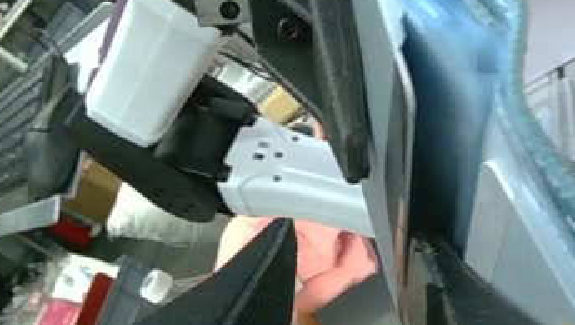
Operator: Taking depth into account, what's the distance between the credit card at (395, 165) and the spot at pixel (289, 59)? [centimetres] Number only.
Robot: 7.7
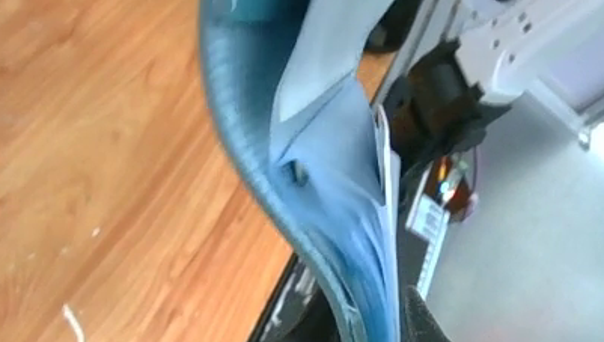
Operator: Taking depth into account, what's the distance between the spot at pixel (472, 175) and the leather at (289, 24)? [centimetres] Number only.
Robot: 66.4
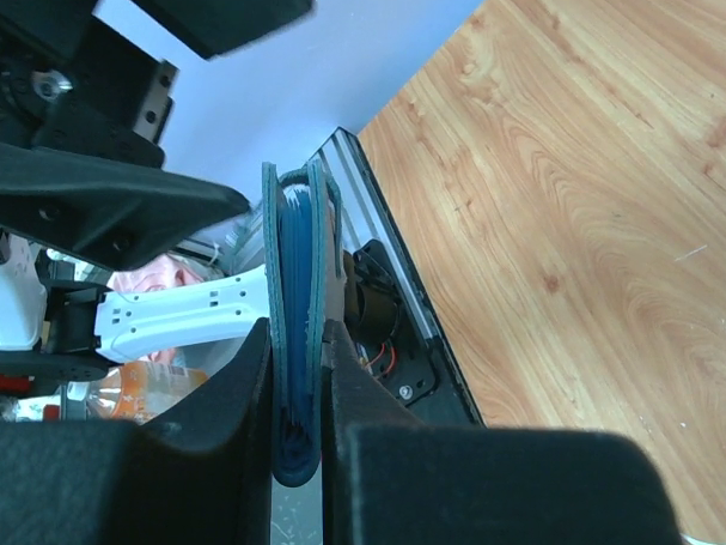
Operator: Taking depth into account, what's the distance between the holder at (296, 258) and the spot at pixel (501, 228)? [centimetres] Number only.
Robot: 42.3
